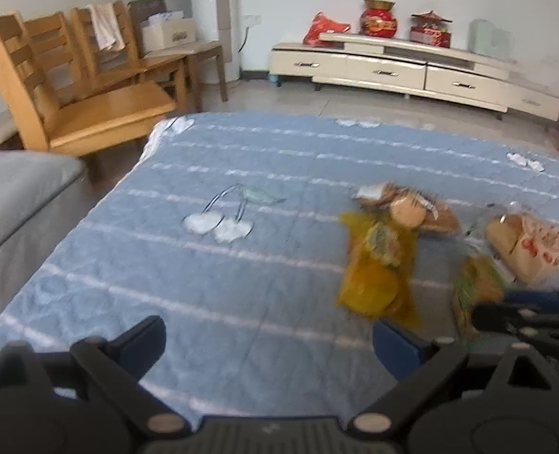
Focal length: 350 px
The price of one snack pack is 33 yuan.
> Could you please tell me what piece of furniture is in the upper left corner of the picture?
It is a wooden chair.
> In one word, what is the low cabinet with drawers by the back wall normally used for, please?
Storage
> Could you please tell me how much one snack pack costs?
33 yuan
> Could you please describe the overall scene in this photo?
The photo shows a room with a striped blue cover spread out in front of the gripper, with several packaged items lying on its right side. Wooden chairs stand at the upper left, and a low cream-coloured cabinet with red decorations on top is against the back wall.
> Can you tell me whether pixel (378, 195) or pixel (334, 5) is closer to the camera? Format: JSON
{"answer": "pixel (378, 195)"}
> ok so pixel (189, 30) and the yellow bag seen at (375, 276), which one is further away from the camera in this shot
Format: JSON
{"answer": "pixel (189, 30)"}
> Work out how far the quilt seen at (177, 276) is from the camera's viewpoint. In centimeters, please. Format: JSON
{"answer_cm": 26.2}
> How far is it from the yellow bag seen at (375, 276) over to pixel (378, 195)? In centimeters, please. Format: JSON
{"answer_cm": 9.5}
